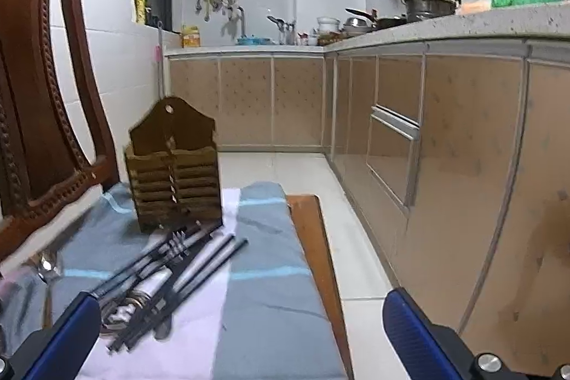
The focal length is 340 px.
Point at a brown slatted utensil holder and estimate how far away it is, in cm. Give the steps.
Location: (173, 182)
Edge pixels: (166, 97), (177, 225)
Span in pixels = √((177 − 166)² + (225 − 97)²) = 128 px
Physical span ≈ 20.5 cm
Depth = focal length × physical span / span in pixels = 340 × 20.5 / 128 = 54.5 cm
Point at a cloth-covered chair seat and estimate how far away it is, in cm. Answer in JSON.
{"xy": [276, 333], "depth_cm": 29.7}
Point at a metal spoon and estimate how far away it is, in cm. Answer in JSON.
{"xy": [48, 266], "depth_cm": 40.9}
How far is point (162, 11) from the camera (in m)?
2.423
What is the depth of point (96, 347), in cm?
28.8
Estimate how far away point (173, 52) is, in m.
2.246
